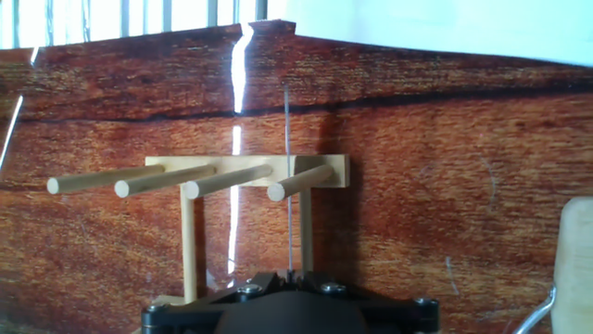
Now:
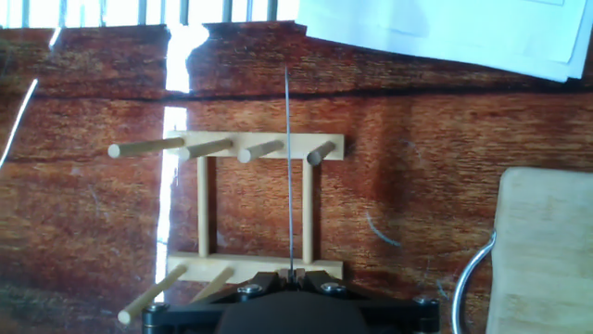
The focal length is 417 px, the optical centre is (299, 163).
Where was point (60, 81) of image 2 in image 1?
[48, 103]
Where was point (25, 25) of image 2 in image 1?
[16, 45]
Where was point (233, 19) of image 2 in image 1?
[219, 22]
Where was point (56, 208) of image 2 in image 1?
[48, 239]
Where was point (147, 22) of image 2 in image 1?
[130, 33]
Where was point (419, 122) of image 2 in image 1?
[446, 138]
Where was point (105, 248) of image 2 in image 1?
[94, 285]
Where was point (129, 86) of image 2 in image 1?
[113, 106]
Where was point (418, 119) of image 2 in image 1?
[445, 133]
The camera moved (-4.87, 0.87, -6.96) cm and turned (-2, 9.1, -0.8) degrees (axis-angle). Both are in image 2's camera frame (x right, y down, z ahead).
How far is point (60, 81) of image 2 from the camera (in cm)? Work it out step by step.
Same point in image 1: (48, 103)
Lens distortion: small
Corrected for the turn = (48, 103) rotated by (2, -9.1, 0.8) degrees = (-54, 75)
Shift in x = -54 - 60 = -114 px
Pixels from centre = -54 - 299 = -353 px
Depth = (focal length · move right - pixels from centre · move ahead) / shift = (417 · (-4.87) - (-353) · (-6.96)) / (-114) = (-2030.79 - 2456.88) / (-114) = -4487.67 / (-114) = 39.4 cm
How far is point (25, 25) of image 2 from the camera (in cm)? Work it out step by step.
Same point in image 1: (16, 45)
Lens distortion: small
Corrected for the turn = (16, 45) rotated by (2, -9.1, 0.8) degrees = (-96, 7)
Shift in x = -96 - 25 = -121 px
Pixels from centre = -96 - 299 = -395 px
Depth = (focal length · move right - pixels from centre · move ahead) / shift = (417 · (-4.87) - (-395) · (-6.96)) / (-121) = (-2030.79 - 2749.2) / (-121) = -4779.99 / (-121) = 39.5 cm
